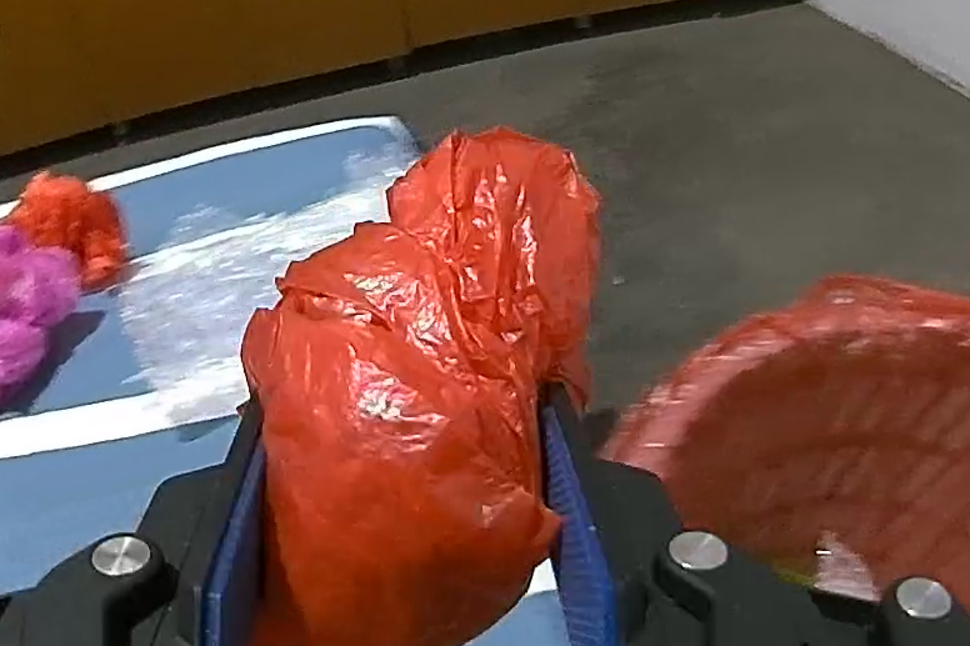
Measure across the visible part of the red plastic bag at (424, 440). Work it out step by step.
Actual size ≈ 3.8 cm
Edge pixels: (264, 425), (539, 451)
Apparent size = √((539 - 264)² + (451 - 425)²) = 276 px
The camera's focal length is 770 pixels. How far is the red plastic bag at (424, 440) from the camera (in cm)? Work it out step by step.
Depth = focal length × actual size / apparent size = 770 × 3.8 / 276 = 10.6 cm
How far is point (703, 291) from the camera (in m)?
1.077
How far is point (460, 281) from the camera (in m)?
0.113
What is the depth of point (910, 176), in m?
1.201
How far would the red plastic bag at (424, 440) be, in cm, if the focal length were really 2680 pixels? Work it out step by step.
Depth = focal length × actual size / apparent size = 2680 × 3.8 / 276 = 36.9 cm
